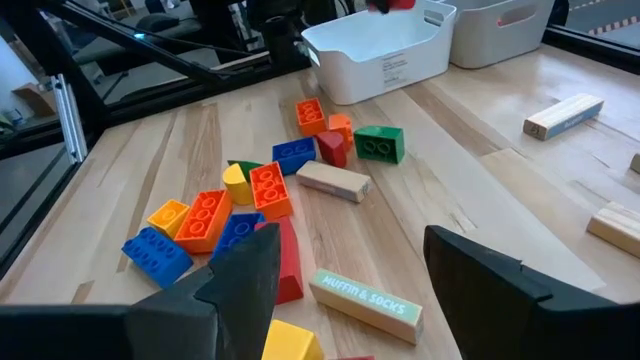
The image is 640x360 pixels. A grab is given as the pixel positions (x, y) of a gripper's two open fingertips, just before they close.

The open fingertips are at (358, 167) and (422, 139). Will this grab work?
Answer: Yes

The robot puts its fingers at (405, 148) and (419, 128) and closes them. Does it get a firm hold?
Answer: No

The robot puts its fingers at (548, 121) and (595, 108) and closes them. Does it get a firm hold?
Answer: No

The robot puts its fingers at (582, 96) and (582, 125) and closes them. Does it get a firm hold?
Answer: No

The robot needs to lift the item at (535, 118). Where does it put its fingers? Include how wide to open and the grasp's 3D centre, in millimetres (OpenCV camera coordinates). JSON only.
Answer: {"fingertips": [[536, 110], [619, 118]], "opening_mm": 69, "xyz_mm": [256, -70, 329]}

